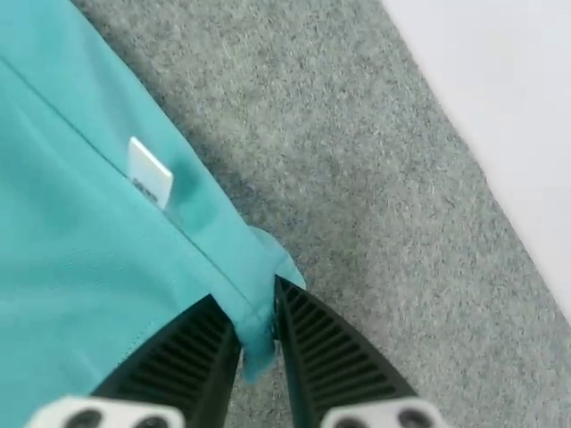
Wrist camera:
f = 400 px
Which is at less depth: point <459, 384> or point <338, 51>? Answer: Point <338, 51>
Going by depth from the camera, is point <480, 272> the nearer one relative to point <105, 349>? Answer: No
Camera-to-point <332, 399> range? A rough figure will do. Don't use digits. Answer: Eighty-two millimetres
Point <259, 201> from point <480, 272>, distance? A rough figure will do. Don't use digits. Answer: One hundred seventy-five millimetres
